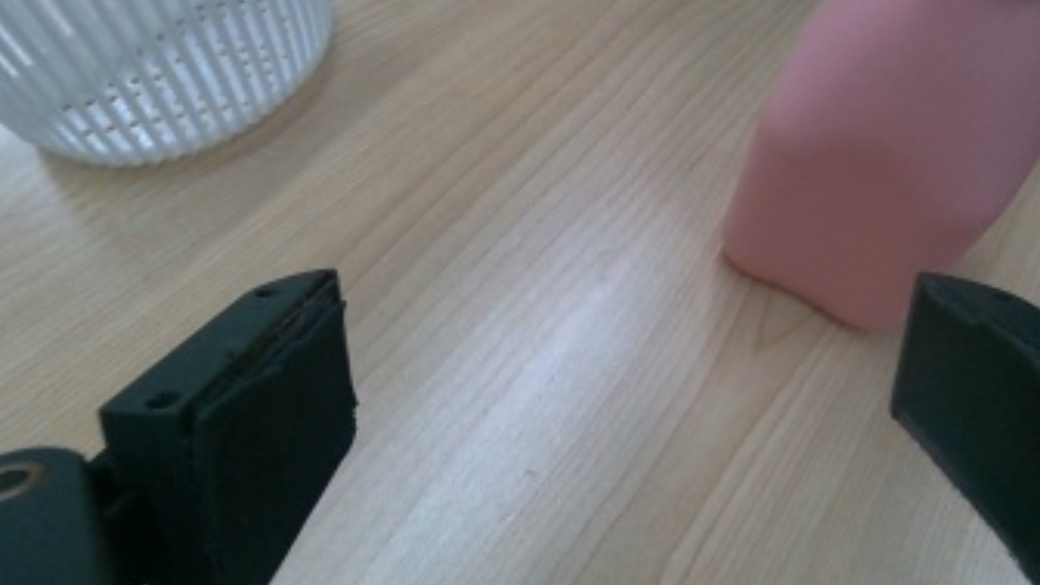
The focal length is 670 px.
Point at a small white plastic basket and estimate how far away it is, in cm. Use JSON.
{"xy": [128, 47], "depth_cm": 20.3}
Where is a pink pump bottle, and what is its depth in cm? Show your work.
Location: (927, 82)
Opposite edges: (796, 43), (1034, 162)
Span in the image = sqrt((1034 - 796)**2 + (162 - 43)**2) = 266 px
True span ~ 6.2 cm
Distance from the camera = focal length * true span / span in the image = 670 * 6.2 / 266 = 15.6 cm
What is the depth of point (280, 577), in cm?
17.5
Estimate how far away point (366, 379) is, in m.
0.204
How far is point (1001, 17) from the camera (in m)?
0.137
